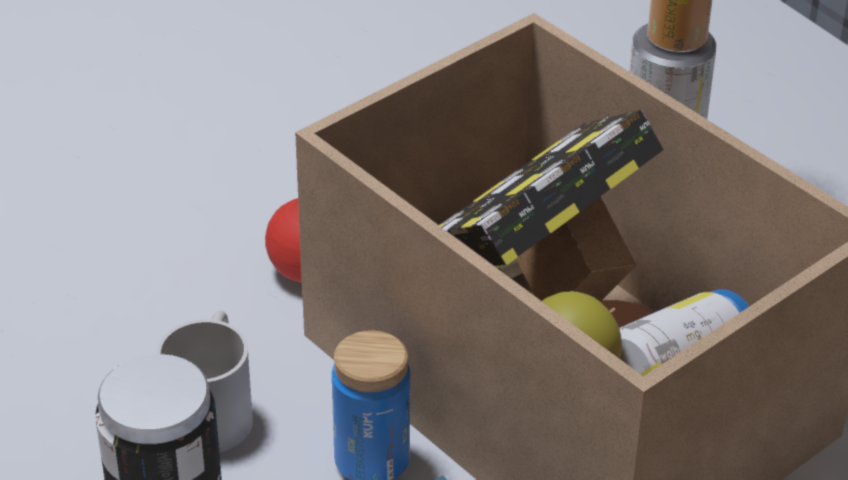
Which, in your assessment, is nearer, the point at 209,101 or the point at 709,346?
the point at 709,346

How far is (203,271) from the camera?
5.636ft

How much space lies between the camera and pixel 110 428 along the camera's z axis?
1.395 m

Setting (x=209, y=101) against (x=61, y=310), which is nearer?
(x=61, y=310)

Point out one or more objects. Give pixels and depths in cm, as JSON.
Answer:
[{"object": "jar", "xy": [371, 406], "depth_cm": 146.0}]

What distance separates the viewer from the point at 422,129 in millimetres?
1604

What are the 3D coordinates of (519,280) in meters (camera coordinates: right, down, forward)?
(0.085, 0.036, 1.708)

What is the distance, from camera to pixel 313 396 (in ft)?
5.248

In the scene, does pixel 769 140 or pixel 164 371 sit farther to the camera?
pixel 769 140

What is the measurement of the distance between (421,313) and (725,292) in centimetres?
24.9

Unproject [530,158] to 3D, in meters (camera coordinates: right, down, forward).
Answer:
(0.096, -0.073, 1.723)

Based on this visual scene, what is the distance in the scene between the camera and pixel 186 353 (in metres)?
1.564

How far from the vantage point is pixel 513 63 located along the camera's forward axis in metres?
1.643

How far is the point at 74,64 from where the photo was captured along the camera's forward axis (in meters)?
1.958

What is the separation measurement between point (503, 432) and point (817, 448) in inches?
10.69

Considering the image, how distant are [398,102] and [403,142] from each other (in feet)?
0.145

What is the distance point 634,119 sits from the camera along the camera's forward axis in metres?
1.509

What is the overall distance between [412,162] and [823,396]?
39.0cm
